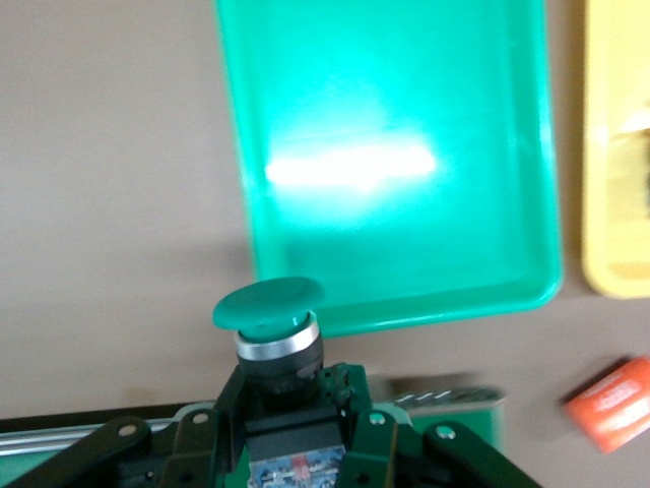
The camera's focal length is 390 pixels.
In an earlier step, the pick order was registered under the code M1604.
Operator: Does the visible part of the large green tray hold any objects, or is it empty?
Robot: The visible part of the large green tray is empty.
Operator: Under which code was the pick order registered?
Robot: Code M1604.
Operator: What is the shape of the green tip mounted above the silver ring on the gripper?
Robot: The tip is shaped like a round, flattened disc.
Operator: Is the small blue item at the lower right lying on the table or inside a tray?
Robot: On the table, but it is orange, not blue.
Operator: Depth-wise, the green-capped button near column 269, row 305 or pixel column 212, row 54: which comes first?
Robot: the green-capped button near column 269, row 305
